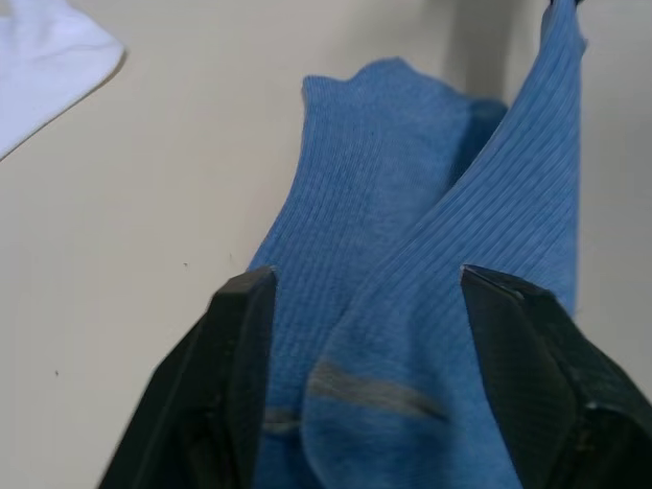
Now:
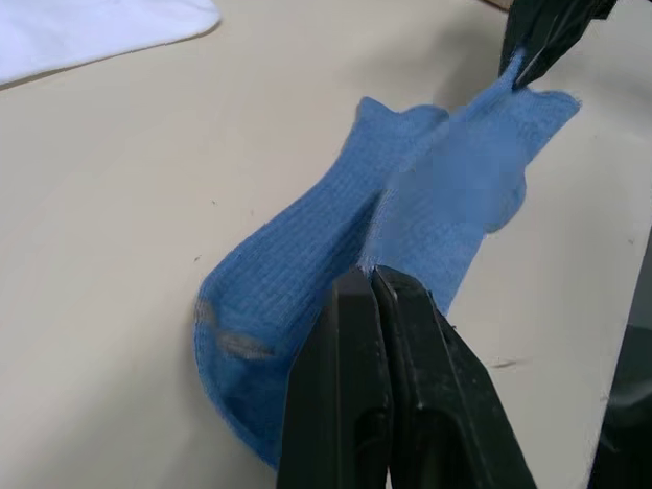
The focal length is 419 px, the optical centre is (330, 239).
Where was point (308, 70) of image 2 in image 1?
[236, 70]
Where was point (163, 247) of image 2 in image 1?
[147, 341]
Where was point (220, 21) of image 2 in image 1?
[126, 53]
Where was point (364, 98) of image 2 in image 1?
[306, 79]
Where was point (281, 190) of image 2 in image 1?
[252, 223]
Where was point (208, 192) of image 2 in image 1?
[175, 258]
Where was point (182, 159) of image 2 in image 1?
[135, 230]
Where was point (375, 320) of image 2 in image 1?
on the gripper
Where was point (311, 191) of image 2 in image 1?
[284, 212]
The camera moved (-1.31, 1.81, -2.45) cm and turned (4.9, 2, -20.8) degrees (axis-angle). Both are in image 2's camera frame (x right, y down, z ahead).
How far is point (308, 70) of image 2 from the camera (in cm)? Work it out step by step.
Match in image 1: (236, 70)
Lens distortion: small
Without the rotation = (236, 70) rotated by (-4.9, -2, 20.8) degrees = (282, 85)
Disparity in x = 282 − 308 = -26 px
Pixels from centre = 282 − 330 = -48 px
Depth = (focal length × move right − pixels from centre × move ahead) / disparity = (419 × (-1.31) − (-48) × (-2.45)) / (-26) = (-548.89 − 117.6) / (-26) = -666.49 / (-26) = 25.6 cm
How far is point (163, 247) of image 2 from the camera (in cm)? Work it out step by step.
Match in image 1: (147, 341)
Lens distortion: small
Without the rotation = (147, 341) rotated by (-4.9, -2, 20.8) degrees = (94, 303)
Disparity in x = 94 − 163 = -69 px
Pixels from centre = 94 − 330 = -236 px
Depth = (focal length × move right − pixels from centre × move ahead) / disparity = (419 × (-1.31) − (-236) × (-2.45)) / (-69) = (-548.89 − 578.2) / (-69) = -1127.09 / (-69) = 16.3 cm
